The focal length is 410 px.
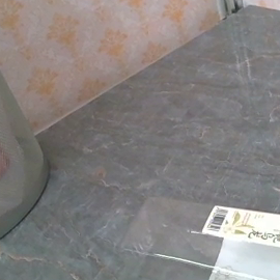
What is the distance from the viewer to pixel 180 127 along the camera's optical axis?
53.1cm

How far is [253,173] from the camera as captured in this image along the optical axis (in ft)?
1.392

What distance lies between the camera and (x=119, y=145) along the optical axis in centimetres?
54.3

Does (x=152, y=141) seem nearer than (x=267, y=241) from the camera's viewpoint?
No

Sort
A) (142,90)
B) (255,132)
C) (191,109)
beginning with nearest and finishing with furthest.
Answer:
(255,132), (191,109), (142,90)

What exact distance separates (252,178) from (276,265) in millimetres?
137

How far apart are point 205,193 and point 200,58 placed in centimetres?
30.1

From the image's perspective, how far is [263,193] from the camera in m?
0.398

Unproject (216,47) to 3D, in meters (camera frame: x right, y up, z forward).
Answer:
(0.127, 0.153, 0.671)

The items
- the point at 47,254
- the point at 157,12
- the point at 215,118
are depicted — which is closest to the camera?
the point at 47,254

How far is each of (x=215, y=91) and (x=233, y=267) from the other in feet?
1.009

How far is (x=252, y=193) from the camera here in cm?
40.3

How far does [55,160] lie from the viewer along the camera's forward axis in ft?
1.856

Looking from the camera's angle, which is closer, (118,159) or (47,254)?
(47,254)

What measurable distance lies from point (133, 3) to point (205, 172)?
1.318ft

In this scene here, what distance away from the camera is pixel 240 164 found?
441 mm

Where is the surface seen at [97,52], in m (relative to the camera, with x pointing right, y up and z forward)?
(-0.073, 0.154, 0.732)

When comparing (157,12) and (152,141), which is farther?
(157,12)

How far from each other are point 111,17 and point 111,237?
1.423ft

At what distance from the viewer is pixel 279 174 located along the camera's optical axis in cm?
41.1

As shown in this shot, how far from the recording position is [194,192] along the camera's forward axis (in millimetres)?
431

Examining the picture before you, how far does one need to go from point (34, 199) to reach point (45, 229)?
0.052 metres

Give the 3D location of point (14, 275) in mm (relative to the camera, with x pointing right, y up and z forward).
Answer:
(-131, -141, 425)
